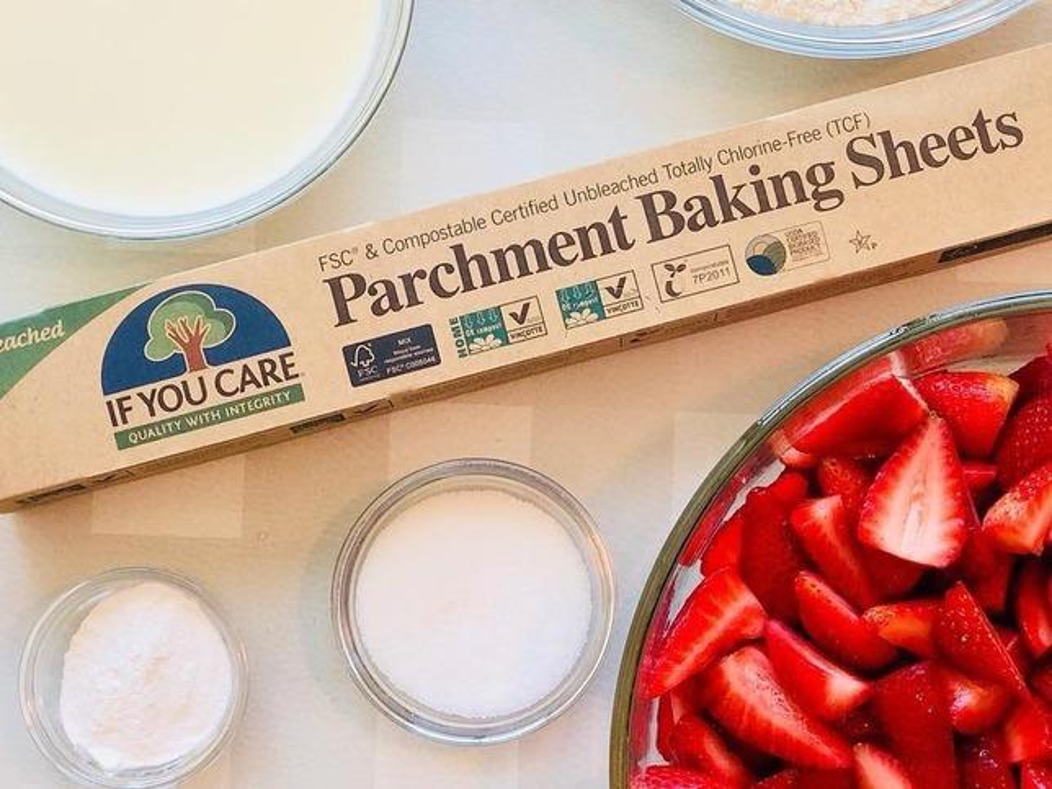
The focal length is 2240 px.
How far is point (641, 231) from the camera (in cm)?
58.2
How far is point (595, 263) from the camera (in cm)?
58.2
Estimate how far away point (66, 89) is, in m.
0.603
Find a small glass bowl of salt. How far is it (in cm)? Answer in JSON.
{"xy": [472, 601], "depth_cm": 60.0}
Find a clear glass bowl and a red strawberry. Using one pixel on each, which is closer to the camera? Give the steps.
Clear glass bowl: pixel (472, 481), depth ≈ 60.9 cm
Red strawberry: pixel (768, 713), depth ≈ 54.6 cm
Depths: 54.6 < 60.9
Answer: red strawberry
